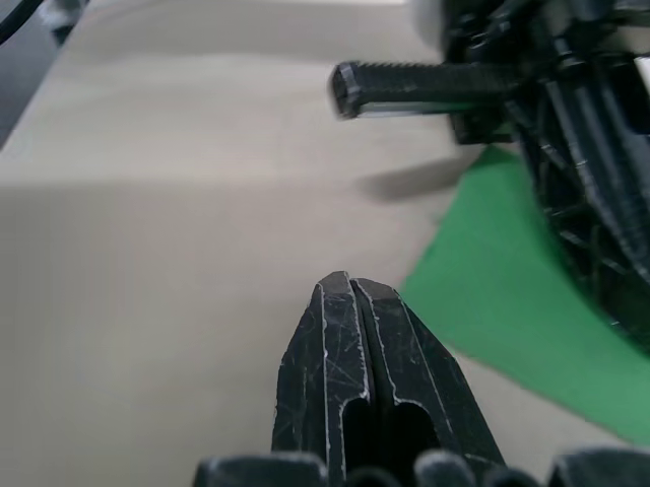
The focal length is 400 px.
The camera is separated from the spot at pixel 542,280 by 0.107 m.
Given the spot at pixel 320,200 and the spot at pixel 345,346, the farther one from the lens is the spot at pixel 320,200.
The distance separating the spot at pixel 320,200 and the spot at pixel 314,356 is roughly 0.067 m.
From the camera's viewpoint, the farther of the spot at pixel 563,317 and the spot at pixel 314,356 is the spot at pixel 563,317.
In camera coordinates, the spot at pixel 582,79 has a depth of 0.100 m.
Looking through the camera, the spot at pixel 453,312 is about 0.103 m away.
